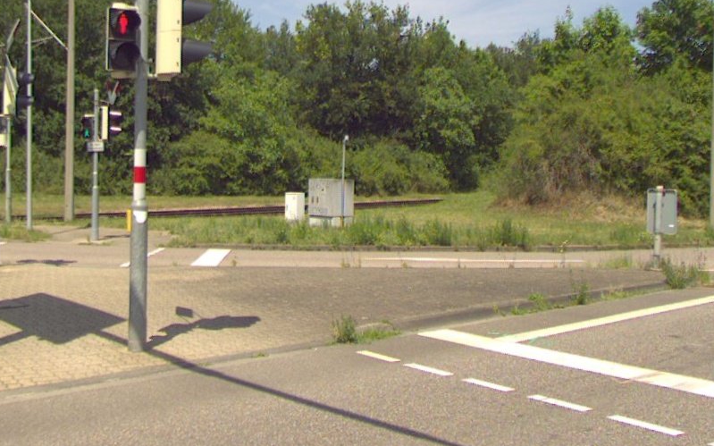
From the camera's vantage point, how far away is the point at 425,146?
64.5m

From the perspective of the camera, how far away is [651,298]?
41.7 feet

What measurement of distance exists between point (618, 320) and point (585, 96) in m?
28.3

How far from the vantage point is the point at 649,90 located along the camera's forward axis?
3613cm

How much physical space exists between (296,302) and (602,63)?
102ft

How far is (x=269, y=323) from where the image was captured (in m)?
9.44

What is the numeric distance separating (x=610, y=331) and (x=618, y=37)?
1391 inches

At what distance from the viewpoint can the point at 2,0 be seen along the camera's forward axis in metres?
46.9

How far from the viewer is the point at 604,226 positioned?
27.7m

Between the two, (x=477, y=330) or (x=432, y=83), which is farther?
(x=432, y=83)

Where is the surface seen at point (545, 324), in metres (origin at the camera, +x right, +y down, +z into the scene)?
(2.03, 1.07, 10.22)

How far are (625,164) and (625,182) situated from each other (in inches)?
28.7

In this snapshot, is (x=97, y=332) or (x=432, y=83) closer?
(x=97, y=332)

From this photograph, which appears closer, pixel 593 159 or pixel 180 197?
pixel 593 159

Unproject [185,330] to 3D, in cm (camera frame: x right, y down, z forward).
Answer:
(-174, 105, 886)

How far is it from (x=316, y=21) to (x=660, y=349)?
57.0 meters

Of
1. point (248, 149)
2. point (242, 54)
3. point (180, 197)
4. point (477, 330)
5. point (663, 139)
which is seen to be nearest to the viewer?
point (477, 330)

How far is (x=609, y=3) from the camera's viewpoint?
4311cm

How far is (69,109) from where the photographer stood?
48.2m

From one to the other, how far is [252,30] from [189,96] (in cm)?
1435

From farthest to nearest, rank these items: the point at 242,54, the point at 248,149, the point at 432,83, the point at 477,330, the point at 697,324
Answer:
the point at 432,83, the point at 242,54, the point at 248,149, the point at 697,324, the point at 477,330

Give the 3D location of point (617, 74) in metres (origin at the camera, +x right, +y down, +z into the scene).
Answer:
(10.76, -6.04, 39.03)

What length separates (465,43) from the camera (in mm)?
74859
